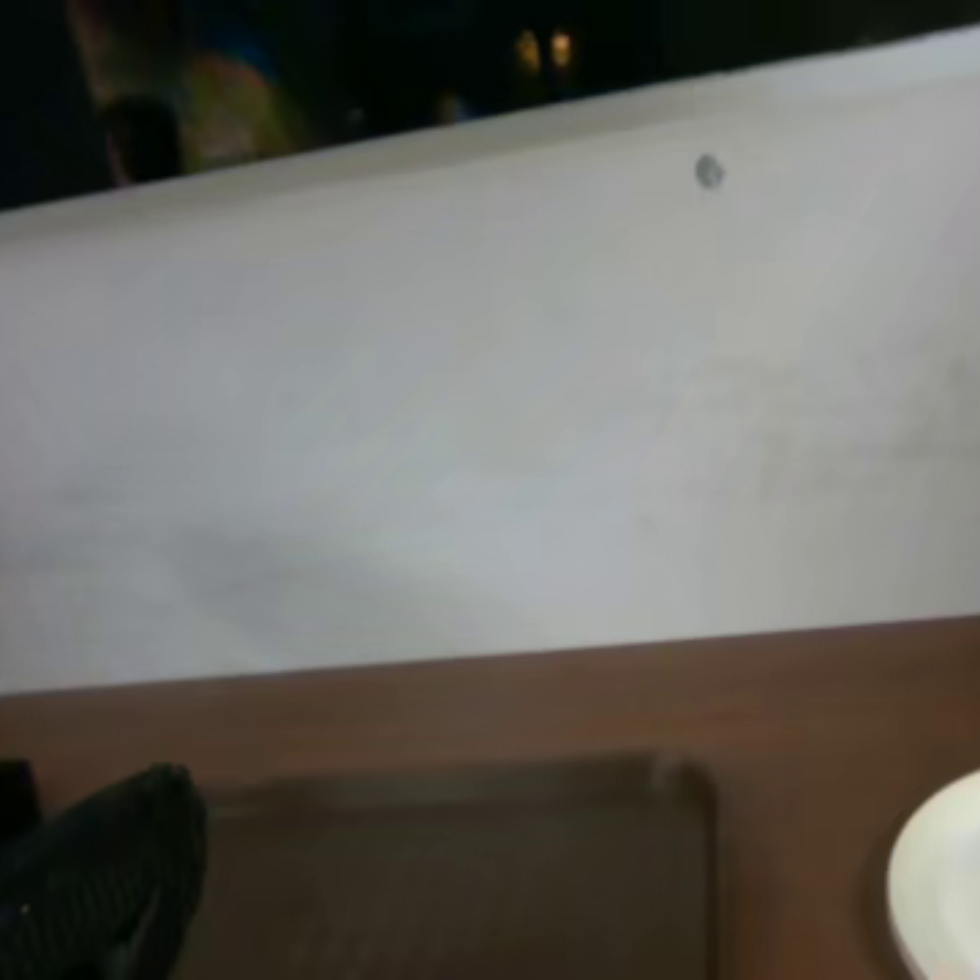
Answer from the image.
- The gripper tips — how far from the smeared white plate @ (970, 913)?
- The Euclidean distance from the gripper fingertips to the smeared white plate @ (970, 913) is 366 millimeters.
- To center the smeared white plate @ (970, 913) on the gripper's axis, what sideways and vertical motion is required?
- In the gripper's frame, pointing the fingers straight at the smeared white plate @ (970, 913) calls for a shift of 153 millimeters to the right and 262 millimeters down.
